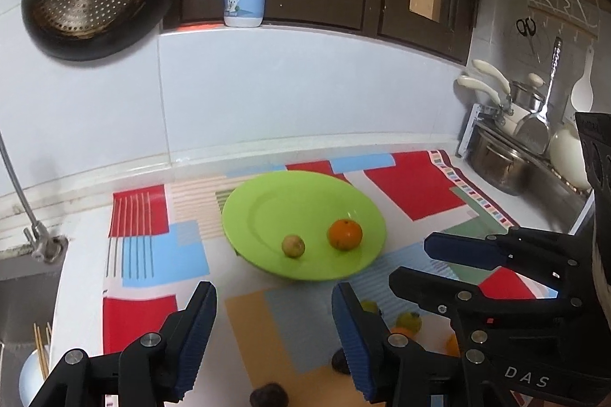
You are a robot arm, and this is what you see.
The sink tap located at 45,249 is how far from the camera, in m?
About 0.295 meters
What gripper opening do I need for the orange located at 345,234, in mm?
About 43 millimeters
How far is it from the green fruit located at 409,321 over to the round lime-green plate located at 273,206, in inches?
About 9.4 inches
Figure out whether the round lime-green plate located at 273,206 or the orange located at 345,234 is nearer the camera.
The orange
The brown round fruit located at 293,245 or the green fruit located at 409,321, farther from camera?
The brown round fruit
